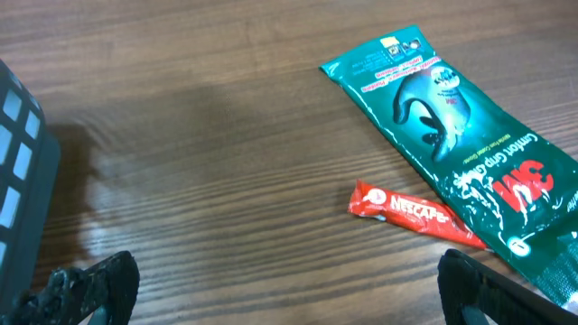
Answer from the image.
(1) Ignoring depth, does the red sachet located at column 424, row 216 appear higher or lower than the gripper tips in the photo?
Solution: Higher.
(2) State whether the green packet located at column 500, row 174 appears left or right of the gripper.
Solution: Right.
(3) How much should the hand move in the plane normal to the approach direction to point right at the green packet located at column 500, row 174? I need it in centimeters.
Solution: Right: 19 centimeters / down: 5 centimeters.
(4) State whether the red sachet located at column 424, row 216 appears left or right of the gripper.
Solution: Right.
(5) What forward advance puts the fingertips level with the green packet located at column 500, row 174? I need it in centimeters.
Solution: 16 centimeters.
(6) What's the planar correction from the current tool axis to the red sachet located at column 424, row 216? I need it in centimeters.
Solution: Right: 11 centimeters / down: 8 centimeters.
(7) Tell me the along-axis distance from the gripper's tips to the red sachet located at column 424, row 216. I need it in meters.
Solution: 0.13 meters.
